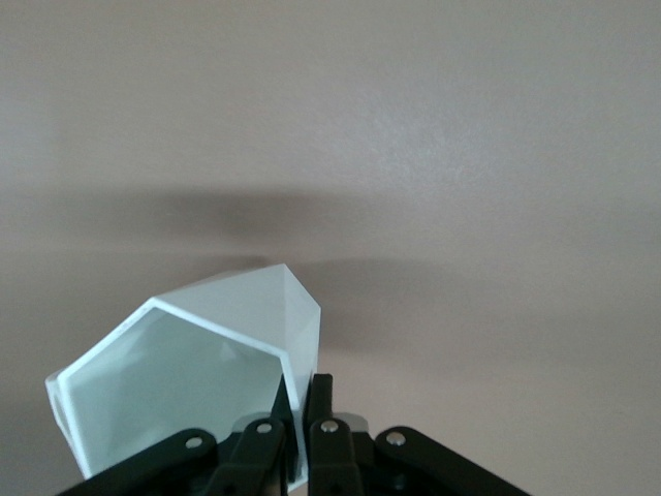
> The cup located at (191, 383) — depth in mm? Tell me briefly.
From the viewpoint of this photo, the cup located at (191, 383) is 186 mm away.
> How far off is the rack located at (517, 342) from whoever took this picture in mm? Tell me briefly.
I can't spot any rack.
